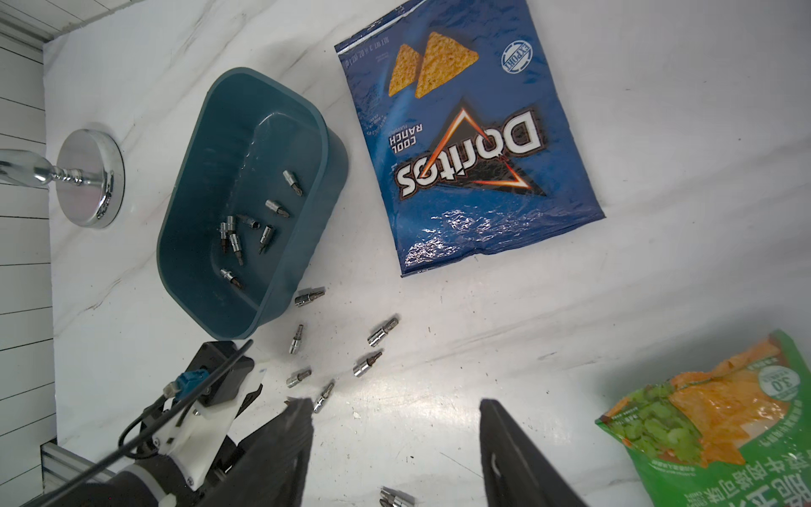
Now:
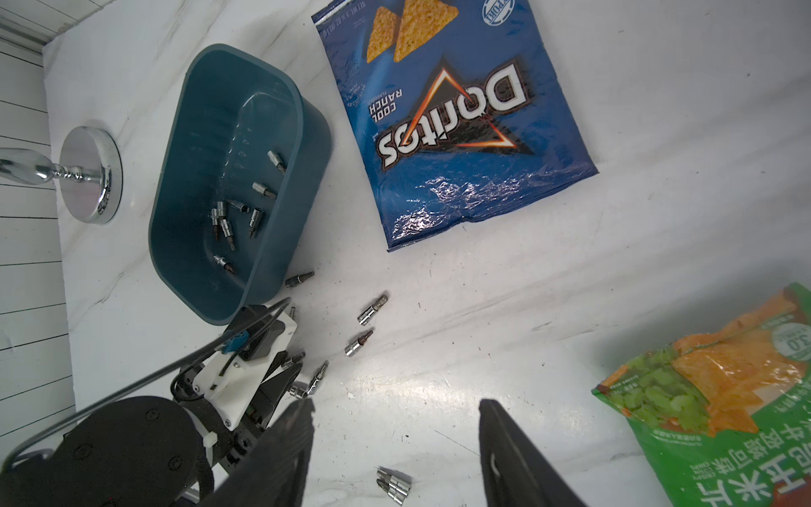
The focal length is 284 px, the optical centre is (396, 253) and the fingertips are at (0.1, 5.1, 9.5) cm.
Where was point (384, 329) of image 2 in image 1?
[393, 351]
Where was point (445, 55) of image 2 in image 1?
[465, 96]
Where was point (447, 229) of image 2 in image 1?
[460, 259]
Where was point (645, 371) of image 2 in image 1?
[644, 404]
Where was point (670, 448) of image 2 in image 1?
[667, 477]
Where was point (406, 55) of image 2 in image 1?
[427, 92]
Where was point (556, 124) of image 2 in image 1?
[568, 170]
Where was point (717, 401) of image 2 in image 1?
[708, 434]
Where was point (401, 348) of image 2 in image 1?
[409, 370]
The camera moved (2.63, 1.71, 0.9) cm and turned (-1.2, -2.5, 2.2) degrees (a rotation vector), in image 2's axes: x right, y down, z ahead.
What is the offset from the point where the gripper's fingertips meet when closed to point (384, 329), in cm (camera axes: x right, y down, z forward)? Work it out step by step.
Match in image 1: (393, 351)
Lens distortion: small
Without the rotation = (393, 351) rotated by (1.2, 2.5, -2.2) degrees = (409, 344)
Disparity in x = 409 - 384 = 25 px
Pixels from centre = 409 - 396 = 13 px
Depth = (focal length * move right - pixels from centre * move ahead) / disparity = (284 * 2.63 - 13 * 0.9) / 25 = (746.92 - 11.7) / 25 = 735.22 / 25 = 29.4 cm
Right of the camera ~ -1.2 cm
Down from the camera ~ 7.3 cm
From the fingertips = (right, down, depth) - fingertips = (-1.2, 7.3, 29.4) - (0.1, 5.1, 9.5) = (-1.3, 2.2, 19.9) cm
Would closing now pinch that exact spot? no
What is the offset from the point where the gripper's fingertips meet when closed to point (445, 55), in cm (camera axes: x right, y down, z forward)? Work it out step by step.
Match in image 1: (465, 96)
Lens distortion: small
Without the rotation = (465, 96) rotated by (1.2, 2.5, -2.2) degrees = (473, 83)
Disparity in x = 473 - 445 = 28 px
Pixels from centre = 473 - 396 = 77 px
Depth = (focal length * move right - pixels from centre * move ahead) / disparity = (284 * 2.63 - 77 * 0.9) / 28 = (746.92 - 69.3) / 28 = 677.62 / 28 = 24.2 cm
Right of the camera ~ 4.2 cm
Down from the camera ~ -15.8 cm
From the fingertips = (right, down, depth) - fingertips = (4.2, -15.8, 24.2) - (0.1, 5.1, 9.5) = (4.1, -20.9, 14.7) cm
Would closing now pinch that exact spot? no
